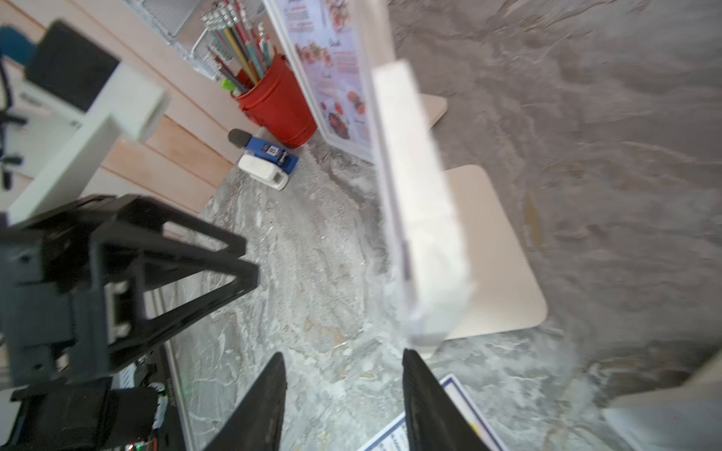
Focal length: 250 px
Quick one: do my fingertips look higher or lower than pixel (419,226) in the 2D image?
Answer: Lower.
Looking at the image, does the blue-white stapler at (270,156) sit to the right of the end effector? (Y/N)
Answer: N.
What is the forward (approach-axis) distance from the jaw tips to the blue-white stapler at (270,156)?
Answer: 14.1in.
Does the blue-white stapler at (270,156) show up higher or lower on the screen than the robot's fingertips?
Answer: Higher.
